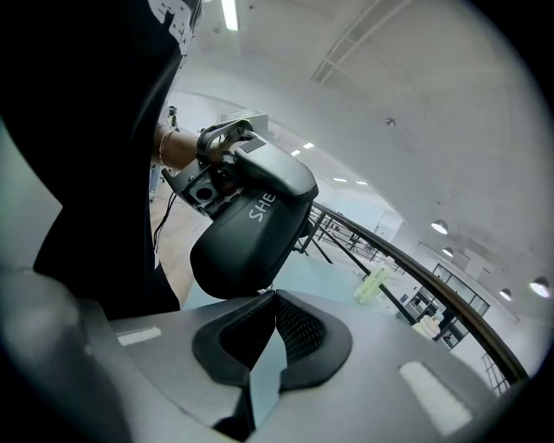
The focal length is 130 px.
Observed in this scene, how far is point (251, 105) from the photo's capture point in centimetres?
225.6

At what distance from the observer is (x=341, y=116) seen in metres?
2.236

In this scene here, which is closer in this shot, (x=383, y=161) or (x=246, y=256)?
(x=246, y=256)

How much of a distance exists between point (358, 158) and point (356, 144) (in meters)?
0.357

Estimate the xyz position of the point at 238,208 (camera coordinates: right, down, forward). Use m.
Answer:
(-0.030, -0.014, 0.100)

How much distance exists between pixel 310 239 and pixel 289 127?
2.530 metres

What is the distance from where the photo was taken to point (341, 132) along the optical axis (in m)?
2.461

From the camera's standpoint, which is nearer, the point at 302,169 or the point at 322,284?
the point at 302,169

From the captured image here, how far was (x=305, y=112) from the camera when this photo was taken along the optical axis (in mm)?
2306

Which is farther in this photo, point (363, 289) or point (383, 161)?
point (383, 161)

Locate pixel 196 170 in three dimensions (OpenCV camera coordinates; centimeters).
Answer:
(-8.8, -6.0, 12.5)

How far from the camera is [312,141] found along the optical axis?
2673 millimetres

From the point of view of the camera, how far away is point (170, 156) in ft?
0.449

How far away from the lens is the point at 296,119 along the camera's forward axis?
241.4 centimetres

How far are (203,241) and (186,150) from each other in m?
0.137

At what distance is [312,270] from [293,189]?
52.8 cm

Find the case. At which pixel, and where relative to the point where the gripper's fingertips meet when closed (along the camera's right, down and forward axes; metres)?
(255, 226), offset (-0.008, -0.052, -0.015)

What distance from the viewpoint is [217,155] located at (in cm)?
12.5
